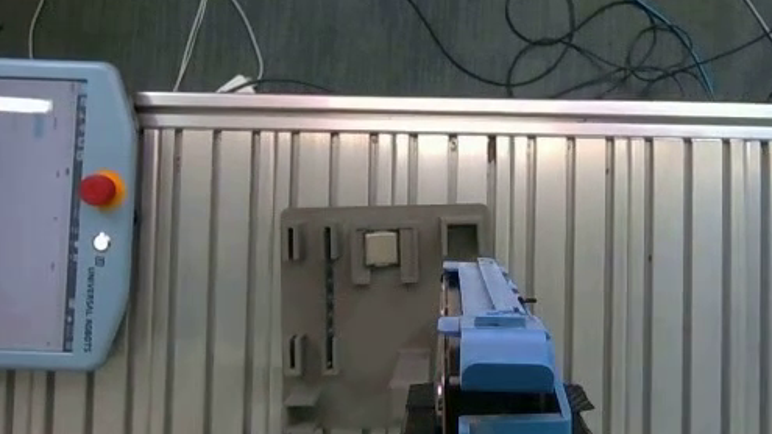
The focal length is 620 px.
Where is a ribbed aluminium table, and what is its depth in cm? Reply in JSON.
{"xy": [704, 259], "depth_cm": 62.5}
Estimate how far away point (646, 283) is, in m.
0.624
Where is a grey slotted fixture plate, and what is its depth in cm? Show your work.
Location: (317, 322)
Opposite edges: (382, 206), (388, 426)
Size in pixels = √((388 - 382)² + (426 - 206)²) = 220 px
True size ≈ 21.5 cm
Distance from the camera = focal length · true size / size in pixels = 620 · 21.5 / 220 = 60.6 cm
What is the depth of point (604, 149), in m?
0.631
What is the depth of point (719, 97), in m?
1.479
